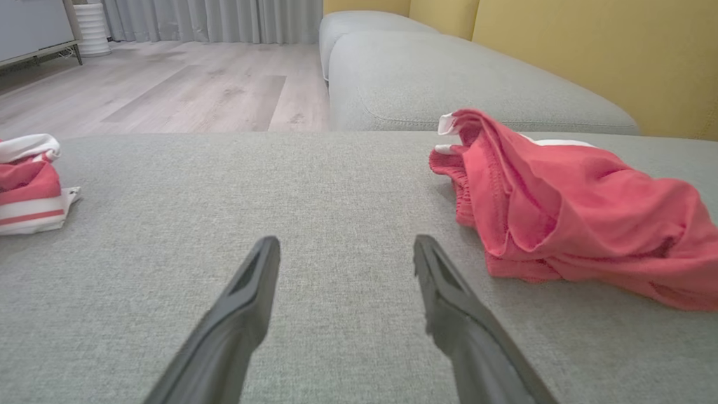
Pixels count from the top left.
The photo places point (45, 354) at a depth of 0.15m.
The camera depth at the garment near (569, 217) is 0.15m.
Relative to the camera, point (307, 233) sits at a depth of 0.22m.
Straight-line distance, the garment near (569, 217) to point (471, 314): 0.11m.
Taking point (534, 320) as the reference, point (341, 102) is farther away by 0.68m.
